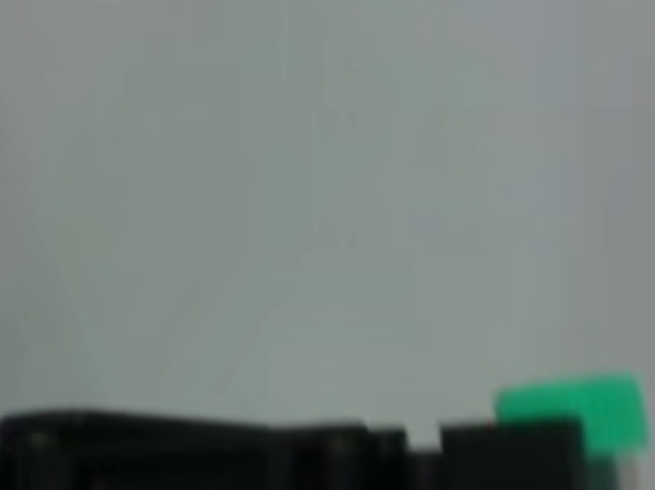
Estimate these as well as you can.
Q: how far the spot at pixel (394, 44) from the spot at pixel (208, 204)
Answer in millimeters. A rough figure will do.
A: Approx. 166 mm.
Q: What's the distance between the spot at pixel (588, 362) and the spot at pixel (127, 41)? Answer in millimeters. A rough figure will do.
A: Approx. 394 mm.
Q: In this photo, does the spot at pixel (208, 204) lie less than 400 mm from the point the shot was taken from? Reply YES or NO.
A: NO.
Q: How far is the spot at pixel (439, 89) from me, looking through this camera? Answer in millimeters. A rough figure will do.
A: Approx. 663 mm.
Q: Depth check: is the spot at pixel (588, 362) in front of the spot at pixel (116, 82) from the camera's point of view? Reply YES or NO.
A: YES.
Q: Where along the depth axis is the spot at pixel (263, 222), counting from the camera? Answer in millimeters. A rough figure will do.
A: Approx. 759 mm.
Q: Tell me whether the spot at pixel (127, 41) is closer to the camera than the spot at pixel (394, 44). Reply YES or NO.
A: NO.
